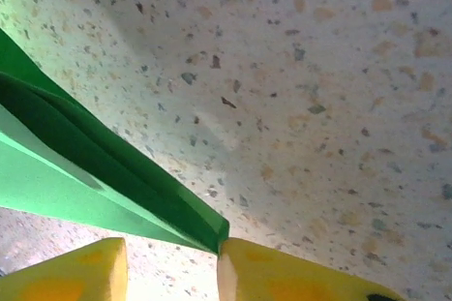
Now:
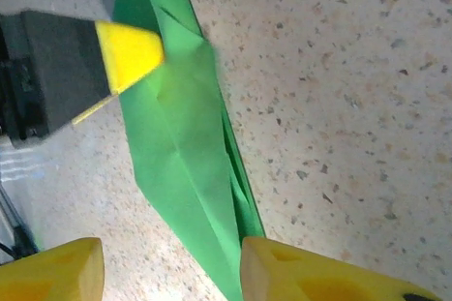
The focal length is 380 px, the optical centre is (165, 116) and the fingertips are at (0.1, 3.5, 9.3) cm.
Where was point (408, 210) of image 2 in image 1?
[340, 94]
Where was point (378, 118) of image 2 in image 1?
out of view
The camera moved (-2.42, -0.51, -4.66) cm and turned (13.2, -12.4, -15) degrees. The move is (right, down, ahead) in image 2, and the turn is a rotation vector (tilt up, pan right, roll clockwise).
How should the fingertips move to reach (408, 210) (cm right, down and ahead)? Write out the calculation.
Match in image 1: (340, 94)
Lens distortion: small
Without the rotation = (340, 94) rotated by (-13.2, 12.4, 15) degrees = (447, 251)
Disparity in y = 251 − 210 = 41 px
Pixels from centre = 251 − 116 = 135 px
Depth = (focal length × move down − pixels from centre × move ahead) ÷ disparity = (380 × (-0.51) − 135 × (-4.66)) ÷ 41 = (-193.8 − (-629.1)) ÷ 41 = 435.3 ÷ 41 = 10.6 cm
Right of the camera = (x − centre x) × depth ÷ focal length = (408 − 165) × 10.6 ÷ 380 = 6.8 cm
Down from the camera = (y − centre y) × depth ÷ focal length = (210 − 116) × 10.6 ÷ 380 = 2.6 cm
From the fingertips = (right, down, depth) − fingertips = (6.8, 2.6, 10.6) − (0.1, 3.5, 9.3) = (6.7, -0.9, 1.3) cm
Between the fingers? no
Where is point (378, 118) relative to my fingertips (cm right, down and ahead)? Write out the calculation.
Match in image 1: out of view, so can't triangulate
Estimated depth ≈ 11.2 cm
Right of the camera = (x − centre x) × depth ÷ focal length = (378 − 165) × 11.2 ÷ 380 = 6.3 cm
Down from the camera = (y − centre y) × depth ÷ focal length = (118 − 116) × 11.2 ÷ 380 = 0.1 cm
From the fingertips = (right, down, depth) − fingertips = (6.3, 0.1, 11.2) − (0.1, 3.5, 9.3) = (6.2, -3.4, 1.9) cm
Between the fingers? no
